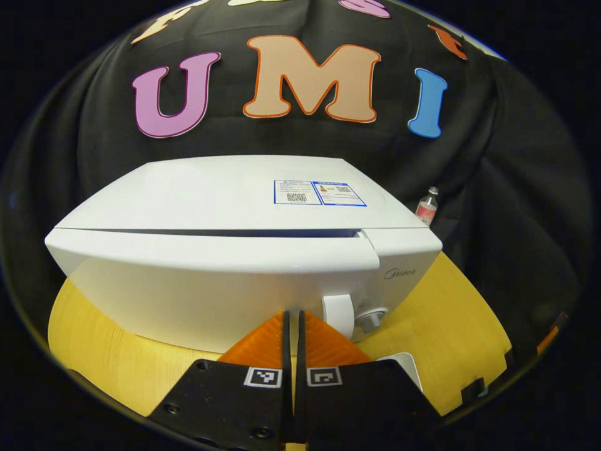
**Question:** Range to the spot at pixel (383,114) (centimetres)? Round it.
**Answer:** About 42 cm.

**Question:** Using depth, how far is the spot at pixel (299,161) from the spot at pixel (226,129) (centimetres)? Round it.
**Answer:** About 29 cm.

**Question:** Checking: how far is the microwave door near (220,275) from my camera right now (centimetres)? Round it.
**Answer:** About 11 cm.

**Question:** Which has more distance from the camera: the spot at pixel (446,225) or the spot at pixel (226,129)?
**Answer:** The spot at pixel (446,225).

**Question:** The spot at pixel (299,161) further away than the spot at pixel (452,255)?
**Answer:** No.

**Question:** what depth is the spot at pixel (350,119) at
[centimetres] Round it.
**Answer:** About 44 cm.

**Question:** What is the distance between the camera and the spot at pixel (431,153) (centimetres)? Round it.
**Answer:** About 48 cm.

